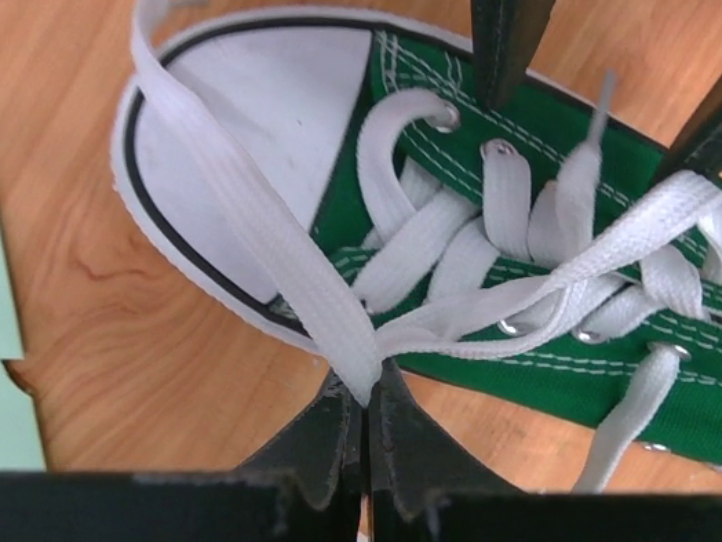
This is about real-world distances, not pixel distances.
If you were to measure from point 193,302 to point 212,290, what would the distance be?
3.6cm

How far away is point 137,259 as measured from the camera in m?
0.183

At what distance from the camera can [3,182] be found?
0.182 m

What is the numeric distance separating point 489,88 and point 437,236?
34 millimetres

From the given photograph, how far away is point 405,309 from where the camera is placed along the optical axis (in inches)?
5.33

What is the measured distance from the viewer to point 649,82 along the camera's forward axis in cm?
18.0

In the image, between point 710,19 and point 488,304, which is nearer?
point 488,304

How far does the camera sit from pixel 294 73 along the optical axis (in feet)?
0.463

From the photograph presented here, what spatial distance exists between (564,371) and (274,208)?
0.257ft

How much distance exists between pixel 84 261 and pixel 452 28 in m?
0.131

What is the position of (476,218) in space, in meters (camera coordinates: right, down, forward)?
(0.026, -0.012, 0.137)

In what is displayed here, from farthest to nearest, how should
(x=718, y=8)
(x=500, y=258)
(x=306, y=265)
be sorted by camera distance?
(x=718, y=8) → (x=500, y=258) → (x=306, y=265)

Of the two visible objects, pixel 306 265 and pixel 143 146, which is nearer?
pixel 306 265

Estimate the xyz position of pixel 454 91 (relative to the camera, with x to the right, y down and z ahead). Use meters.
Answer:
(0.023, -0.043, 0.146)

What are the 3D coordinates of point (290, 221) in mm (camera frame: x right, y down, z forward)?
(-13, -9, 114)

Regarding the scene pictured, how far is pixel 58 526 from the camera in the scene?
32 mm

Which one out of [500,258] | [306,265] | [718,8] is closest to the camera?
[306,265]

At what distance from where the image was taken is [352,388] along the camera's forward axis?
0.381 feet

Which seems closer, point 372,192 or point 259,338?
point 372,192

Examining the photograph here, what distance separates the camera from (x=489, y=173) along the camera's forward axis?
0.433ft

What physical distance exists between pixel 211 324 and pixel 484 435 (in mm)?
92

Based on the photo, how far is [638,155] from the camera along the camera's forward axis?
0.147 meters

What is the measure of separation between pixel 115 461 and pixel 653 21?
0.700 feet
